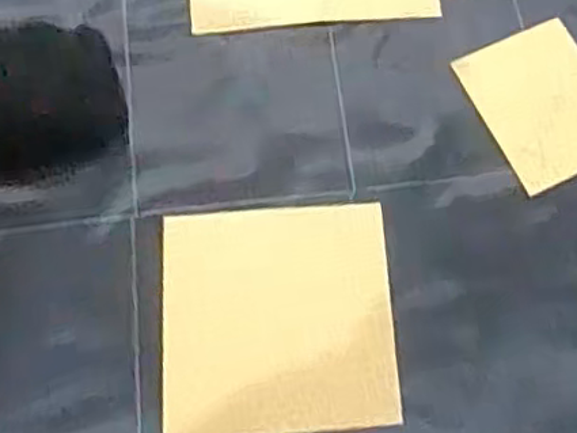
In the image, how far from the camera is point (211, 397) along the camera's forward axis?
52.5 cm

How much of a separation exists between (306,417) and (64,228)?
0.213 m

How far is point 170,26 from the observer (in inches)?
24.70

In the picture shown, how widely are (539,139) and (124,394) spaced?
33.7cm

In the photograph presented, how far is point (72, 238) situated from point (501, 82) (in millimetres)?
330

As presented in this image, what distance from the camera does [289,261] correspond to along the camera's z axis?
0.556m

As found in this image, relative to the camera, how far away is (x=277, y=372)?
529 millimetres

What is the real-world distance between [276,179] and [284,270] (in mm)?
73

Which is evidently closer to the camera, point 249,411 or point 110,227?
point 249,411

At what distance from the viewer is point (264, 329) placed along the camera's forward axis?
541mm

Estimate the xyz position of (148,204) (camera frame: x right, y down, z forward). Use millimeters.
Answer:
(-96, -9, 579)

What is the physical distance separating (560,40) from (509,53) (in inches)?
1.61

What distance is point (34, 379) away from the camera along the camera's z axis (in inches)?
21.61

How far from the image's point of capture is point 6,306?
1.883ft

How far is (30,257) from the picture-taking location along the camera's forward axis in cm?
58.1

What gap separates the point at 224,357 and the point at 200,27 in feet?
0.825

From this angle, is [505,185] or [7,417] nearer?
[7,417]

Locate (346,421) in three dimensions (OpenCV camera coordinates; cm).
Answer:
(3.8, 12.8, 51.6)

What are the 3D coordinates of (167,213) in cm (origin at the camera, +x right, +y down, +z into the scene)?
(-8.2, -0.3, 57.0)

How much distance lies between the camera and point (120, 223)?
57.5 cm

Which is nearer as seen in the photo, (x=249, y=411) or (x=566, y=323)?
(x=249, y=411)
